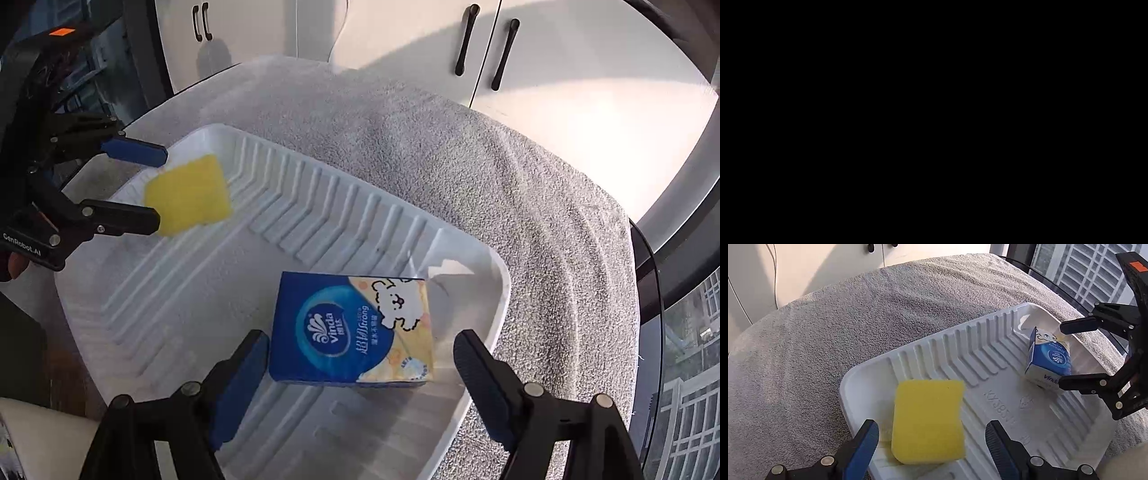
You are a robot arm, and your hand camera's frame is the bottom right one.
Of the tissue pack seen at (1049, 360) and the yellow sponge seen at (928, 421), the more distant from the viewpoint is the tissue pack.
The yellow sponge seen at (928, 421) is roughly 5.0 cm across.
